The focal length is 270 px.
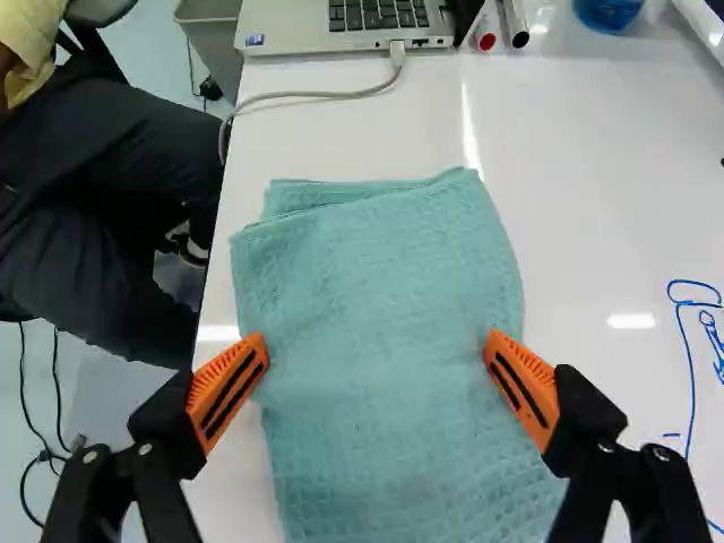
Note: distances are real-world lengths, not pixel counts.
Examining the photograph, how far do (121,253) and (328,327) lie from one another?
1.749ft

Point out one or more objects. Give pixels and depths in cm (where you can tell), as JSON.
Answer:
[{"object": "laptop", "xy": [351, 24], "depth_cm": 27.6}, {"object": "white tabletop", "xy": [598, 170], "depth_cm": 22.7}, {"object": "cable", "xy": [317, 95]}, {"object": "folded green towel", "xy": [385, 283], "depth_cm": 17.9}, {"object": "blue container", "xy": [609, 9]}]

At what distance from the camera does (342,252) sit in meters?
0.181

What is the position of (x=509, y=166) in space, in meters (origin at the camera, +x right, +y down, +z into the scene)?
(0.117, -0.098, 0.227)

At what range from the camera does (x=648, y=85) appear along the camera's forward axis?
0.868ft

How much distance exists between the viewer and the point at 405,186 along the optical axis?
0.210m

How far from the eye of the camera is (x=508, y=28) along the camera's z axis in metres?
0.280

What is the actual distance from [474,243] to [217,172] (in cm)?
48.9

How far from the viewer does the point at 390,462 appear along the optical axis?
0.484 ft

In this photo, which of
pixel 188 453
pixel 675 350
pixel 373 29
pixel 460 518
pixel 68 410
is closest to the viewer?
pixel 188 453

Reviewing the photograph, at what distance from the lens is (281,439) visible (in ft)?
0.494

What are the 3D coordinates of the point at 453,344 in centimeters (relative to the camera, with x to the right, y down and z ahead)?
(5.1, 3.9, 16.8)

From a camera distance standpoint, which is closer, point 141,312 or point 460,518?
point 460,518

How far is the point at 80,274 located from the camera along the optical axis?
0.409 meters

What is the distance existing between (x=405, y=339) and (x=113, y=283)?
0.515m

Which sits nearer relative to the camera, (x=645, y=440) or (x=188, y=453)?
(x=188, y=453)

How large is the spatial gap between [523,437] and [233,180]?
272mm

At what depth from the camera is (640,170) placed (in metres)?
0.228
